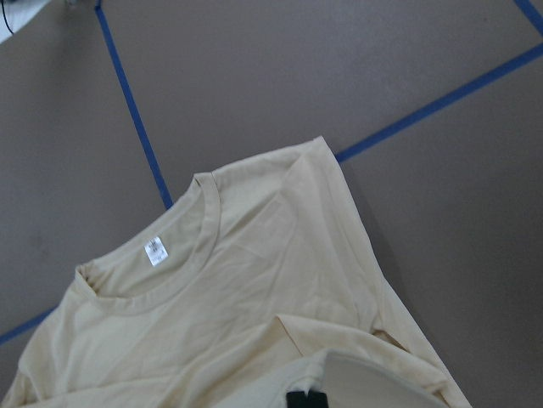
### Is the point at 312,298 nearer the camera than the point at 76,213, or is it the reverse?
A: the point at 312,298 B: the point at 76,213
A: the point at 312,298

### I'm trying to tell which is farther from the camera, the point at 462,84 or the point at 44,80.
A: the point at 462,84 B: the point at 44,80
B: the point at 44,80

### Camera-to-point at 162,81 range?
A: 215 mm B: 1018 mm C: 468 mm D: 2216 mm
C: 468 mm

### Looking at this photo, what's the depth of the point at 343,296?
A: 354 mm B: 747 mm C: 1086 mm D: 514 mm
A: 354 mm

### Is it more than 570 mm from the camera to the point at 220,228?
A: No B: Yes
A: No

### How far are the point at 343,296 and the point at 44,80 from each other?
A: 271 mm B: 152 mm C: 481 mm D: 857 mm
C: 481 mm

